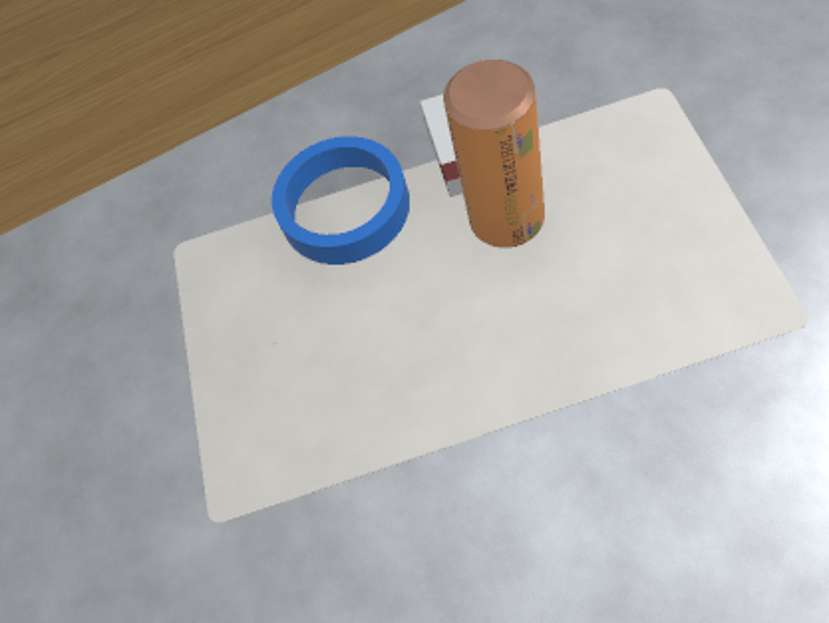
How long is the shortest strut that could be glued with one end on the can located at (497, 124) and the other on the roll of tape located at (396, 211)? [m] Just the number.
0.04
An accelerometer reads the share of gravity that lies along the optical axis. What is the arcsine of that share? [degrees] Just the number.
60
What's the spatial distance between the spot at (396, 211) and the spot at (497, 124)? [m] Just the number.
0.14
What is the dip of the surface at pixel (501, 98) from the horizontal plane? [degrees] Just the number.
0
